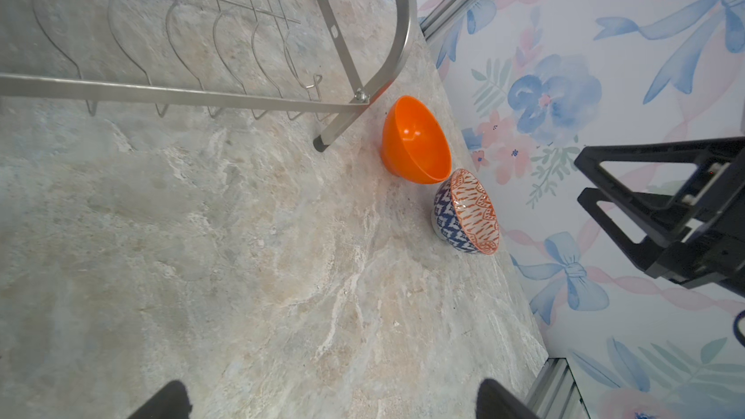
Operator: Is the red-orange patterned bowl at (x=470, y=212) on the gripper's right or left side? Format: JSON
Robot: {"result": "right"}
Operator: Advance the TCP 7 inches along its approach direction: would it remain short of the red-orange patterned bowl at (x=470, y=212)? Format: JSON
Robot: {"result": true}
